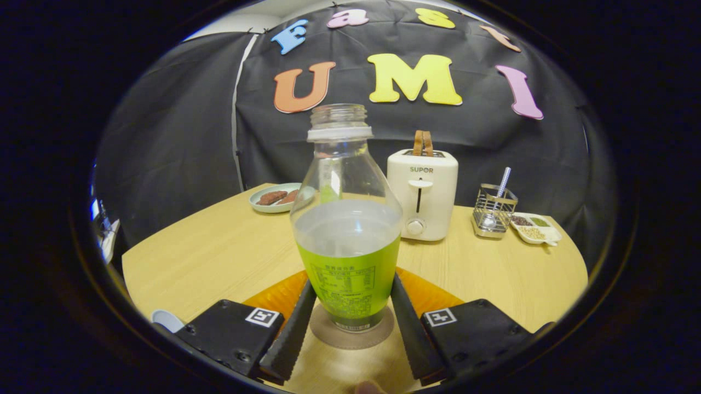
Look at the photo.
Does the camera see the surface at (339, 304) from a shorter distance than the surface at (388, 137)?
Yes

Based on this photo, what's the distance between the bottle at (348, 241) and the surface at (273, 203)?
Roughly 46.6 centimetres

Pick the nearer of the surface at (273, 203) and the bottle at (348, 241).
The bottle at (348, 241)

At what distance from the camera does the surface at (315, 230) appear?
Roughly 8.4 centimetres

